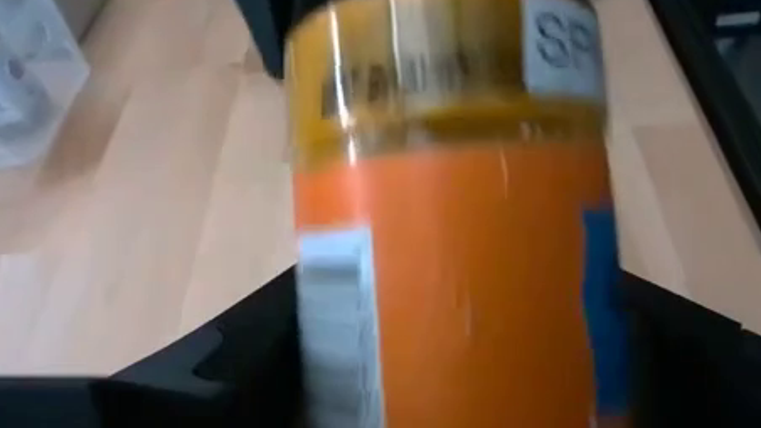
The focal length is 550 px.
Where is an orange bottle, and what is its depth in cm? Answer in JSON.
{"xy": [457, 238], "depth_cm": 6.1}
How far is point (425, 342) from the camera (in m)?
0.061
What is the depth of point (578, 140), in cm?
6.7
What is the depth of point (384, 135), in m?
0.063
